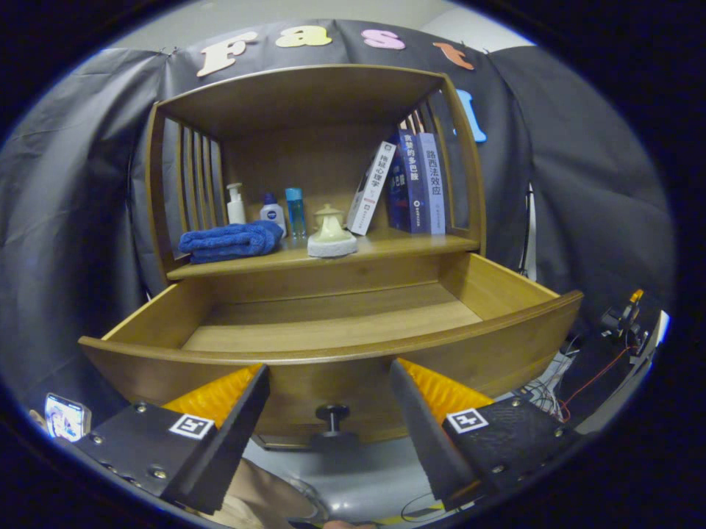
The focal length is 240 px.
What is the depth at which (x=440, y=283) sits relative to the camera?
0.492 meters

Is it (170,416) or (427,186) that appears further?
(427,186)

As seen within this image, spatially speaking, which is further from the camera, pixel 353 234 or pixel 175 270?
pixel 353 234

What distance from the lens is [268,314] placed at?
42.1 centimetres

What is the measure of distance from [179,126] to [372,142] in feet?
1.742

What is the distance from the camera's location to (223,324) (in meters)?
0.383

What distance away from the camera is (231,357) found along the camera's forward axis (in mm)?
132

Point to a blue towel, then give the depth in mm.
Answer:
(230,242), 372 mm

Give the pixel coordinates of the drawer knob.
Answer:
[332,416]

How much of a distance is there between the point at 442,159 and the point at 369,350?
46.0cm

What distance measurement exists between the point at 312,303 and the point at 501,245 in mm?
836

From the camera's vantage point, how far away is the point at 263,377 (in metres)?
0.118

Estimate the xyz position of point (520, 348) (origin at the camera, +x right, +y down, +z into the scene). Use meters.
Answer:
(0.146, 0.079, 0.157)

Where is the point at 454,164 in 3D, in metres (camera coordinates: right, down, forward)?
(0.219, -0.240, 0.434)

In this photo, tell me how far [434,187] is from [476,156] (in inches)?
5.55

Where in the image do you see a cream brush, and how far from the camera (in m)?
(331, 235), 0.341 m

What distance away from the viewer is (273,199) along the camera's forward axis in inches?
23.18

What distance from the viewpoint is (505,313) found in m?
0.284

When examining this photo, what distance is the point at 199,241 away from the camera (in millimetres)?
364

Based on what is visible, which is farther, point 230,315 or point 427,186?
point 427,186
